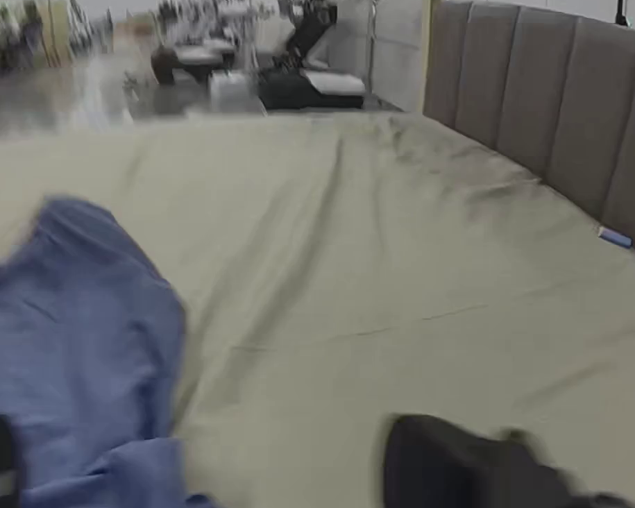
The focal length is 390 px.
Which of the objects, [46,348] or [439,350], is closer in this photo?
[46,348]

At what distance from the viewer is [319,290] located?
413mm

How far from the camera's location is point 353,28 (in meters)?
3.480

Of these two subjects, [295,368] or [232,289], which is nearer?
[295,368]

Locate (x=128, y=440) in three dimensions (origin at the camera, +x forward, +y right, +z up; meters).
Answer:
(0.216, -0.115, -0.123)

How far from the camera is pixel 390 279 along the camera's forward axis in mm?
445

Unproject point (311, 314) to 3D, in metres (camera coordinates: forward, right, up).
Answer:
(0.382, -0.004, -0.058)

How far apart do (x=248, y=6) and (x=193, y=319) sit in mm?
3816

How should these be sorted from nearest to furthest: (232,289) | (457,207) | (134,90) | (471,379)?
(471,379), (232,289), (457,207), (134,90)

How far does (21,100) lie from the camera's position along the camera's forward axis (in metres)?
3.377

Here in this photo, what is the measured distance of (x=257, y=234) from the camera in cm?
48.8

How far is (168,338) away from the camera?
303 mm

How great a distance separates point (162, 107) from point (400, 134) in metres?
2.603

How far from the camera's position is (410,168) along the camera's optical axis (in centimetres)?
75.0

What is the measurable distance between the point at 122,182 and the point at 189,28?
146.94 inches

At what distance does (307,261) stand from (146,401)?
0.249 metres

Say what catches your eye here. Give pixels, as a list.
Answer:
- grey padded headboard [617, 161]

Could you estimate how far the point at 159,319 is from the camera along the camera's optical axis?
0.320 m
